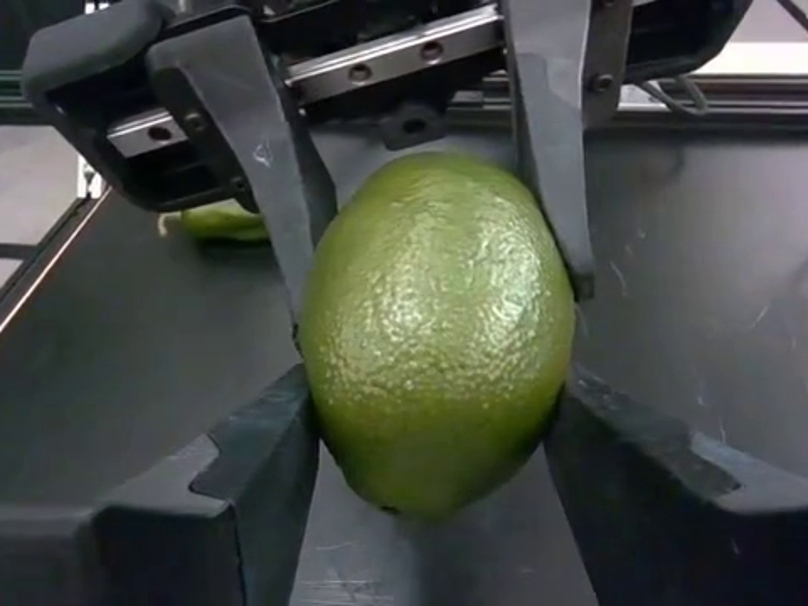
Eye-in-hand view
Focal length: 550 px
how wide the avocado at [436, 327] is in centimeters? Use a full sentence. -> Width-wise, the avocado at [436, 327] comes in at 4.6 centimeters.
